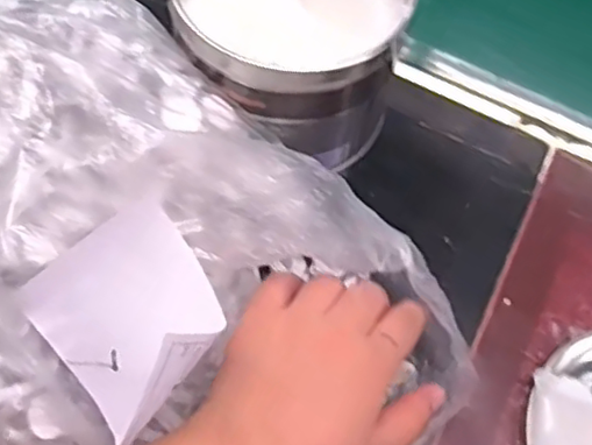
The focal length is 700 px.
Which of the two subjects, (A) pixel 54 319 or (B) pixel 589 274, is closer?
(A) pixel 54 319

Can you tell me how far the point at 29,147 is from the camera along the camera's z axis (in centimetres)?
29.3

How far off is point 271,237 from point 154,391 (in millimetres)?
83

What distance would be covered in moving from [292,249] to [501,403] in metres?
0.149

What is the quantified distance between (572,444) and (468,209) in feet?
0.483

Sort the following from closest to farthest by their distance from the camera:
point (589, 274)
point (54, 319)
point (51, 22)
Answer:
1. point (54, 319)
2. point (51, 22)
3. point (589, 274)

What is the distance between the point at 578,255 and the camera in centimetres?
41.5

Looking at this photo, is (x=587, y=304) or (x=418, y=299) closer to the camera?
(x=418, y=299)

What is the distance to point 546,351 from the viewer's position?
384 mm

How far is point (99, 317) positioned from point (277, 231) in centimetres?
8.7

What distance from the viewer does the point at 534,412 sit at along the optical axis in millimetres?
355

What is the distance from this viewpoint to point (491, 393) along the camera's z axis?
372 mm

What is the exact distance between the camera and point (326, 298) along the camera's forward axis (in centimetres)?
32.1

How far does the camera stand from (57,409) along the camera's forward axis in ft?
0.992

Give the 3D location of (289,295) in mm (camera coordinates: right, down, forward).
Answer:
(-3, 34, 327)

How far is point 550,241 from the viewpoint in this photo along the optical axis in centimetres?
41.8

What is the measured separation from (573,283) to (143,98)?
10.23 inches

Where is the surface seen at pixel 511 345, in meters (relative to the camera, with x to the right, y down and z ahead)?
(0.117, 0.068, 0.386)

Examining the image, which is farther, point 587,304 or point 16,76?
point 587,304

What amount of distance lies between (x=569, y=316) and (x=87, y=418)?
265 mm

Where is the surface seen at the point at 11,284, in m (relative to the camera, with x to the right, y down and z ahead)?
(-0.117, 0.026, 0.282)

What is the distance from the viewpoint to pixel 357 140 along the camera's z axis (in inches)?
16.88

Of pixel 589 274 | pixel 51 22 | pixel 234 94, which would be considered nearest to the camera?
pixel 51 22
